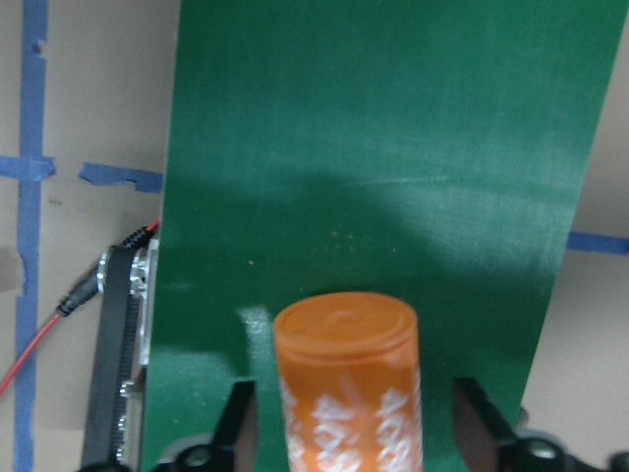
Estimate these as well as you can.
What's the depth of pixel [151, 139] in this frame?
A. 47.4 centimeters
B. 21.6 centimeters
B

Does pixel [116, 178] or pixel [413, 289] sit farther from the camera?
A. pixel [116, 178]
B. pixel [413, 289]
A

Depth to pixel [119, 238], please.
A. 37.0 centimeters
B. 22.4 centimeters
C. 13.6 centimeters
D. 8.2 centimeters
B

How far is pixel [584, 390] from where the picture was taken?
A. 10.5 centimeters
B. 47.3 centimeters
C. 17.3 centimeters
D. 28.6 centimeters
D

Pixel [477, 310] is less than 30 centimeters from camera, true?
A. Yes
B. No
A

How far off is pixel [151, 139] from pixel [119, 238]?
A. 5.1 centimeters
B. 23.0 centimeters
C. 10.9 centimeters
D. 2.4 centimeters
A

How far from the camera would you say pixel [466, 454] is?
A. 7.3 centimeters
B. 14.0 centimeters
B

